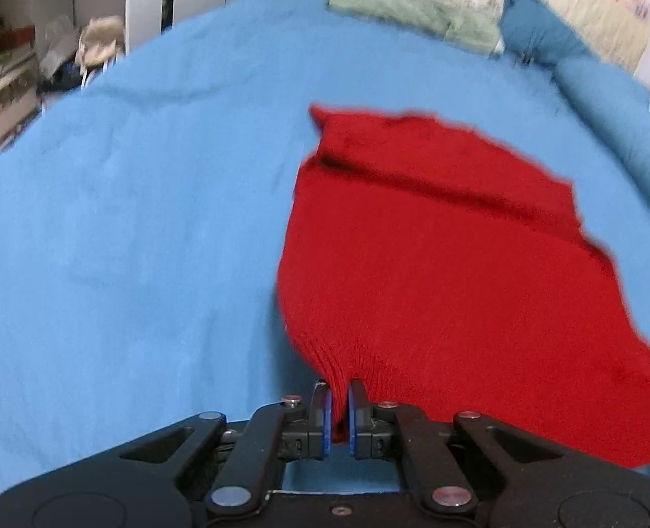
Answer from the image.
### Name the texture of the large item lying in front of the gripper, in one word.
Knitted

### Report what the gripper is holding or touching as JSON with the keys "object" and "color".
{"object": "fabric", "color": "red"}

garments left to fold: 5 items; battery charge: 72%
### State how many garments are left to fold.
5 items

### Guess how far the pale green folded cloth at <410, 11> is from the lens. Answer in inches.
Approximately 42.0 inches.

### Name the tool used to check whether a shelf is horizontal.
A spirit level

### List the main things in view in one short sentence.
A black gripper, a red garment, a blue sheet, a folded green cloth and some blue bedding are in view.

